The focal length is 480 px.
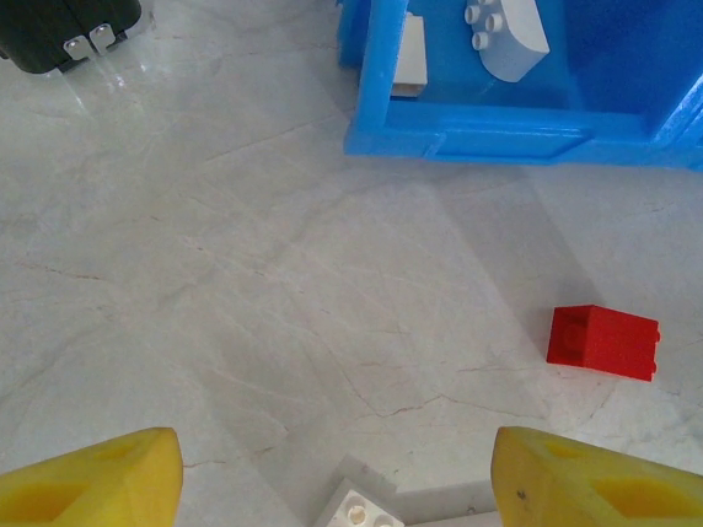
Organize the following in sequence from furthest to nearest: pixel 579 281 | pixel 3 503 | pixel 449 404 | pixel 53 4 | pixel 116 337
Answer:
pixel 579 281 → pixel 449 404 → pixel 116 337 → pixel 53 4 → pixel 3 503

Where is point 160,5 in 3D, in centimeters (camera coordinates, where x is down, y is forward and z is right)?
(-13.9, 25.6, -10.3)

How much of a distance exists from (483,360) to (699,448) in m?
0.138

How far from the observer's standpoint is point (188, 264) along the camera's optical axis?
0.791 feet

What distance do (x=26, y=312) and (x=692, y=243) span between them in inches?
14.56

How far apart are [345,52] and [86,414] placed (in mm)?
226

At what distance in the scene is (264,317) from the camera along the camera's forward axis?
9.63 inches

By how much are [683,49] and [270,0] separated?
0.667ft

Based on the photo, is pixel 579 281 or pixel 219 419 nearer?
pixel 219 419

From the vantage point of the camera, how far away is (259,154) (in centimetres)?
25.5

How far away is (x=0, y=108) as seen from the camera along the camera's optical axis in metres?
0.235

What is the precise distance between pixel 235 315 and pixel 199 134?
3.80 inches

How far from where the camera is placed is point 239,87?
0.846 feet

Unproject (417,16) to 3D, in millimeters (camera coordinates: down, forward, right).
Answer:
(-131, 259, 35)

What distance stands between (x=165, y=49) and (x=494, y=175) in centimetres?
19.3

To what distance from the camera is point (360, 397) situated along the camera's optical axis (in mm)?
248

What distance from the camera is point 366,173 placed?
0.264 metres

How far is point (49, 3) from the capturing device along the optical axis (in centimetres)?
18.9

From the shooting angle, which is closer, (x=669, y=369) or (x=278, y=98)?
(x=278, y=98)

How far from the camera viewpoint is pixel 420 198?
0.268 meters

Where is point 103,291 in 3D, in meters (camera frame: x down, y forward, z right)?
(0.014, 0.232, -0.122)

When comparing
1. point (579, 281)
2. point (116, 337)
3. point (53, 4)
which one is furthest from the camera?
point (579, 281)

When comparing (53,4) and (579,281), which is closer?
(53,4)
